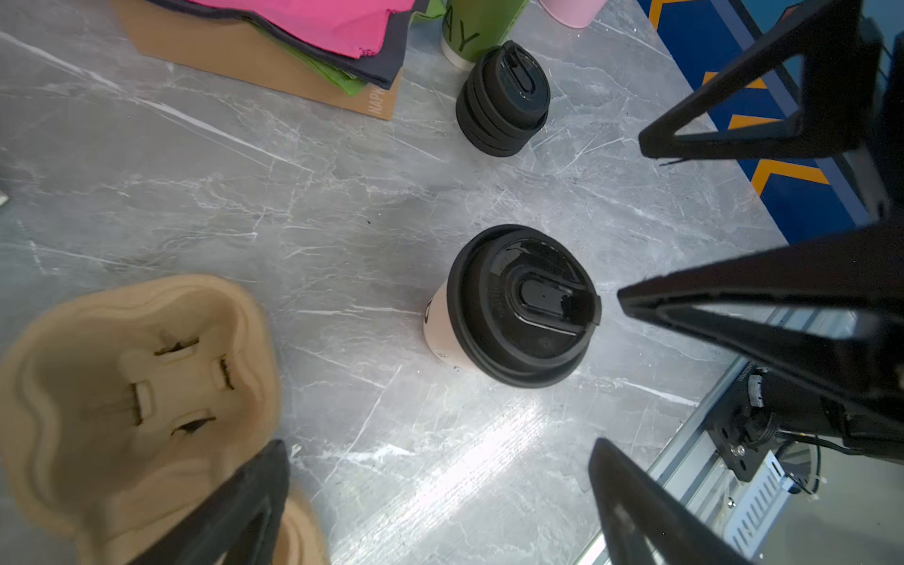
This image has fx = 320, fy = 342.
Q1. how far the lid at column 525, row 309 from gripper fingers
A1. About 0.093 m

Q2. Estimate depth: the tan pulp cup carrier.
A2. About 0.187 m

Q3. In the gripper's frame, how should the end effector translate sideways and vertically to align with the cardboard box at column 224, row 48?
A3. Left 0.163 m, up 0.125 m

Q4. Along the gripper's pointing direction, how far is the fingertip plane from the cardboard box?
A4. About 0.234 m

